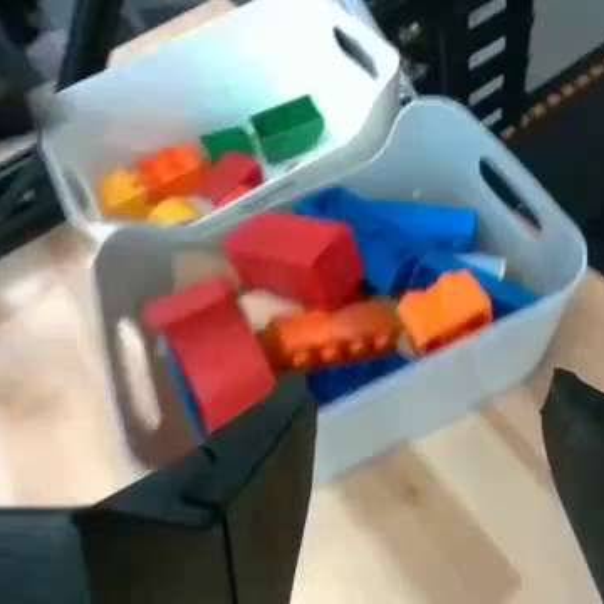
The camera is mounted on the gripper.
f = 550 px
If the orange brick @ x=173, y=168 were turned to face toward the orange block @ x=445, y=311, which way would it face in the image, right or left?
right

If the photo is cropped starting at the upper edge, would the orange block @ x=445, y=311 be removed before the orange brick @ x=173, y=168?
no

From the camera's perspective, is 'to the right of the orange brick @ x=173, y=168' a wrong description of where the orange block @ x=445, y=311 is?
no

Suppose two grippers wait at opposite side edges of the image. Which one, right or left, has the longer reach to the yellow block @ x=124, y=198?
right

